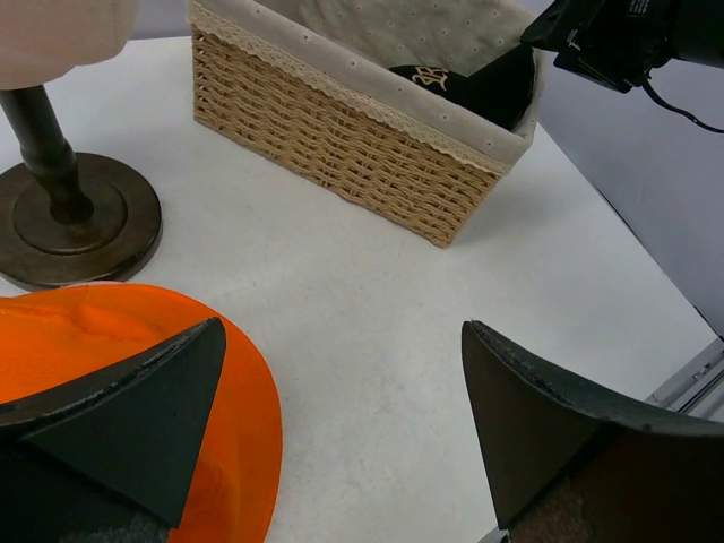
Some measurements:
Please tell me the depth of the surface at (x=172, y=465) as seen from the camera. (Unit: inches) roughly 4.2 inches
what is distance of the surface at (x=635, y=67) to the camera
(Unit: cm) roughly 34.7 centimeters
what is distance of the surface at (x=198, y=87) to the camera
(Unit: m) roughly 0.494 meters
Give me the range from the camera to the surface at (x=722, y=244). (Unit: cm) roughly 63.7 centimeters
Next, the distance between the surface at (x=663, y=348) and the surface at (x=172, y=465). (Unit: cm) roughly 65.4 centimeters
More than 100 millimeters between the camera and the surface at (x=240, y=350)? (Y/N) Y
